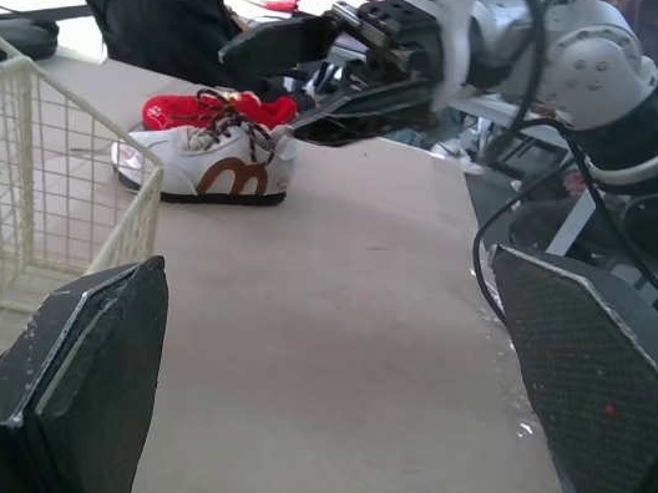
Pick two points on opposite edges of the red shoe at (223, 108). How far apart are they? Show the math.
True size ≈ 14.8 cm
Opposite edges: (143, 110), (295, 108)
Size in pixels = √((295 - 143)² + (110 - 108)²) = 152 px
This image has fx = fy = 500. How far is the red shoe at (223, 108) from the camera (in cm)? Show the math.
Distance = focal length × true size / size in pixels = 500 × 14.8 / 152 = 48.7 cm
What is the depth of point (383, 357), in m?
0.304
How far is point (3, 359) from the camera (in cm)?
6.2
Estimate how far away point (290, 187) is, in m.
0.479
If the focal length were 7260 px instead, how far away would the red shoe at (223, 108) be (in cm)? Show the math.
Distance = focal length × true size / size in pixels = 7260 × 14.8 / 152 = 706.9 cm
